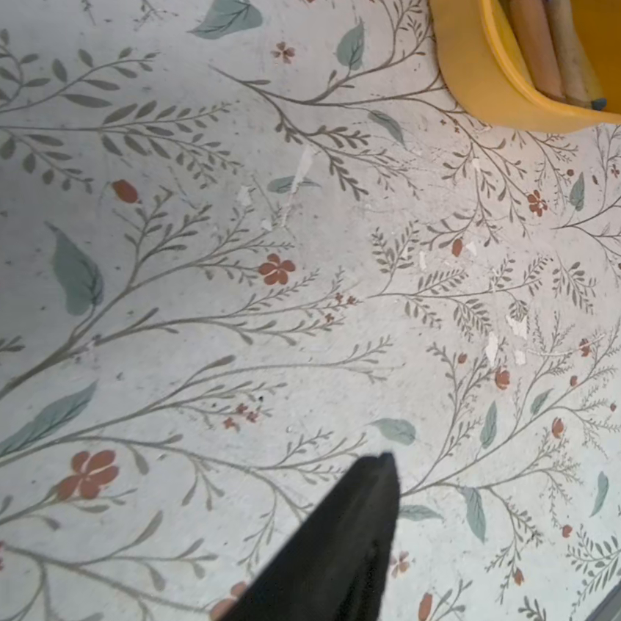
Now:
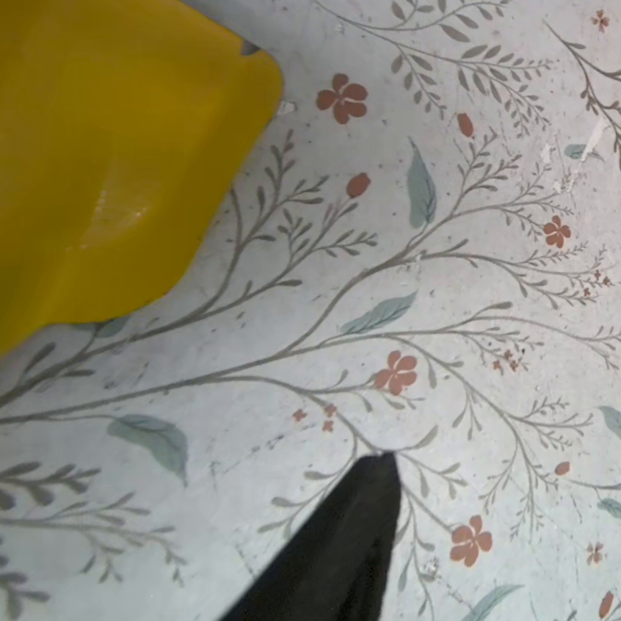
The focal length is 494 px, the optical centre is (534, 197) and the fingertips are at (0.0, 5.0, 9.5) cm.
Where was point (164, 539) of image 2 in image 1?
out of view
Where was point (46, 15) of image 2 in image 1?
out of view
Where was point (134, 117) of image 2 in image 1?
out of view
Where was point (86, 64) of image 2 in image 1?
out of view
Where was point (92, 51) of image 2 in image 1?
out of view
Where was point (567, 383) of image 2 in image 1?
[325, 413]
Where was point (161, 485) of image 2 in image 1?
out of view
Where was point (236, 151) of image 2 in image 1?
out of view
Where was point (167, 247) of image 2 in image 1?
out of view
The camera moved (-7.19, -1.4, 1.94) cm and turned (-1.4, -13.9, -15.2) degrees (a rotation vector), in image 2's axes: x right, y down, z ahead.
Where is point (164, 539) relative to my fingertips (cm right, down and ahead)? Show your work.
Match in image 1: out of view, so can't triangulate
Estimated depth ≈ 14.1 cm
Right of the camera ≈ -10.6 cm
Down from the camera ≈ 9.1 cm
From the fingertips = (right, down, depth) − fingertips = (-10.6, 9.1, 14.1) − (0.0, 5.0, 9.5) = (-10.6, 4.1, 4.6) cm
If I closed now, would that point be between the fingertips? no
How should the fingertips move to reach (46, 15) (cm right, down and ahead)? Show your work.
Match in image 1: out of view, so can't triangulate
Estimated depth ≈ 12.3 cm
Right of the camera ≈ -12.2 cm
Down from the camera ≈ -4.3 cm
From the fingertips = (right, down, depth) − fingertips = (-12.2, -4.3, 12.3) − (0.0, 5.0, 9.5) = (-12.2, -9.3, 2.8) cm
If I closed now, would that point be between the fingertips? no
